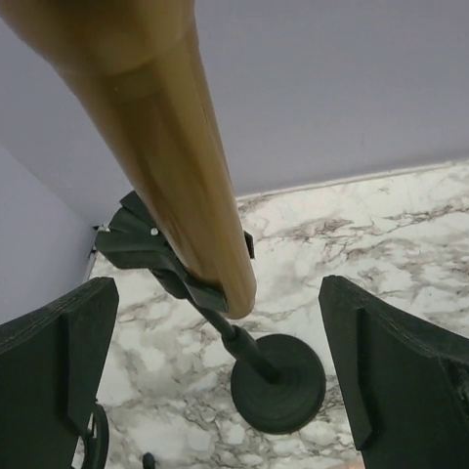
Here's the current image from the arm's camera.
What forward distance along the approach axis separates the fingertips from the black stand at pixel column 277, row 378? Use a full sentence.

Moving straight along its axis, the tool tip reaches the level of the black stand at pixel column 277, row 378 after 7.1 centimeters.

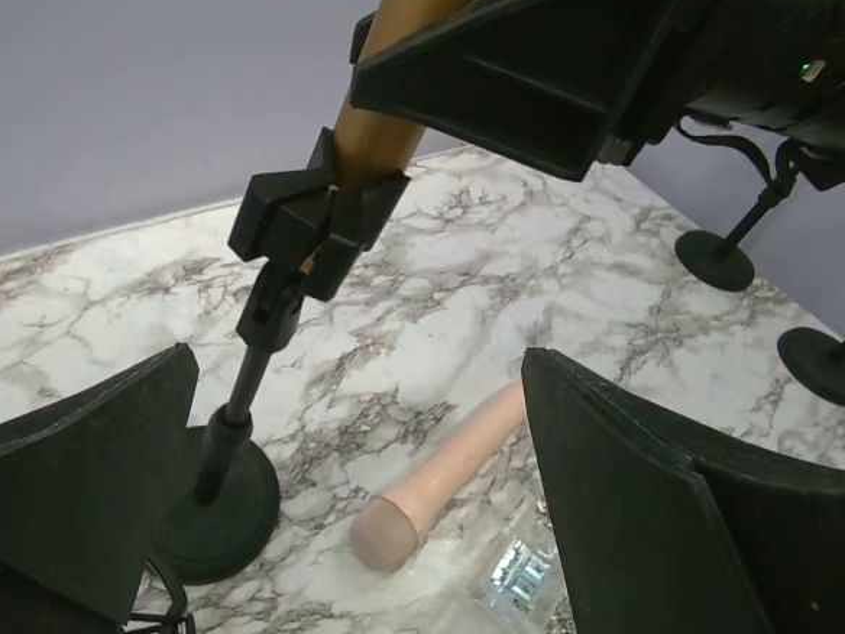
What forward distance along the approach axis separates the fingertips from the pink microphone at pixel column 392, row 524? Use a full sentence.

Moving straight along its axis, the tool tip reaches the level of the pink microphone at pixel column 392, row 524 after 4.7 centimeters.

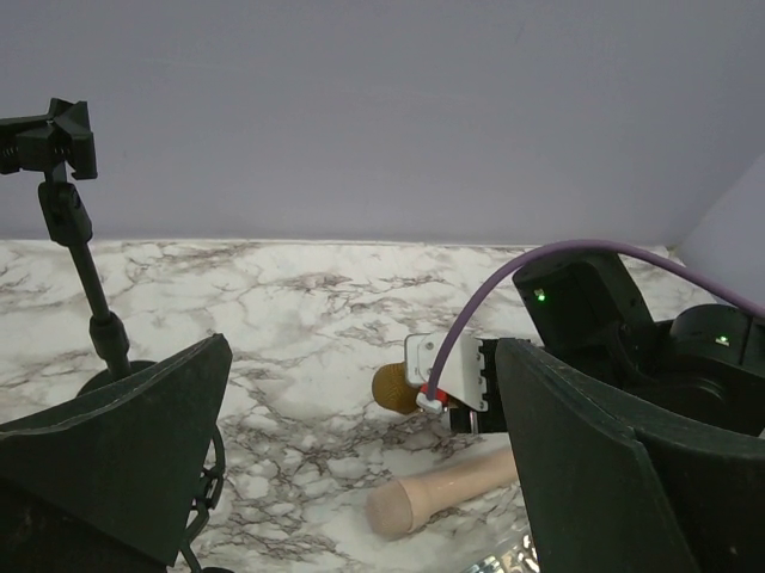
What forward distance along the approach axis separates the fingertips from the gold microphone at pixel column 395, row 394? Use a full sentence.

Moving straight along its axis, the tool tip reaches the level of the gold microphone at pixel column 395, row 394 after 12.9 centimeters.

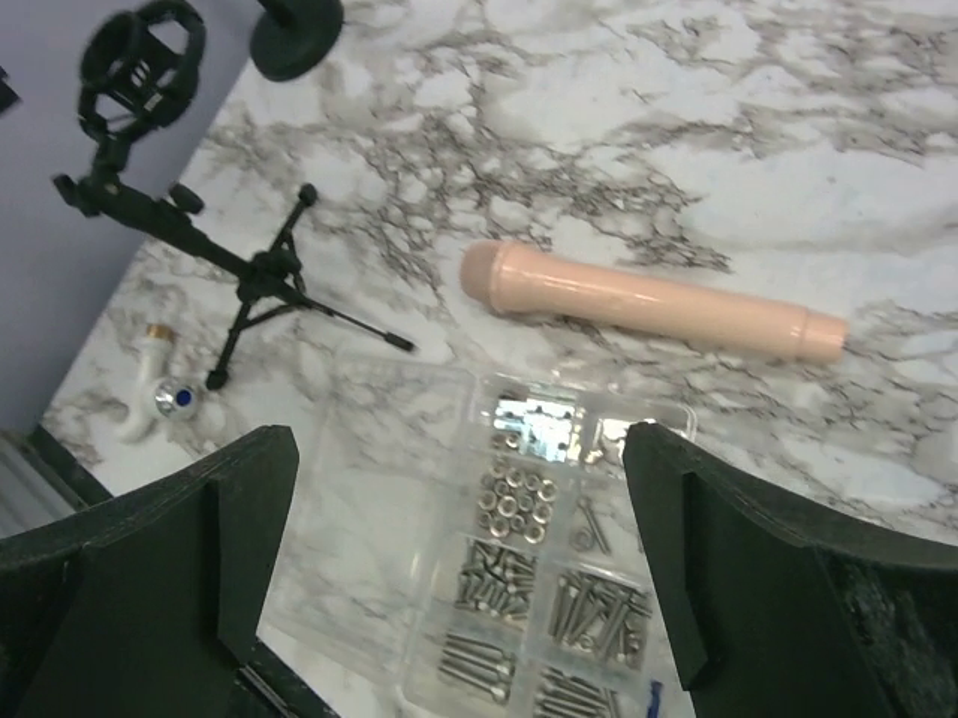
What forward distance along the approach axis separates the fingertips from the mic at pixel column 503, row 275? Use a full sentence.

Moving straight along its axis, the tool tip reaches the level of the mic at pixel column 503, row 275 after 20.5 centimeters.

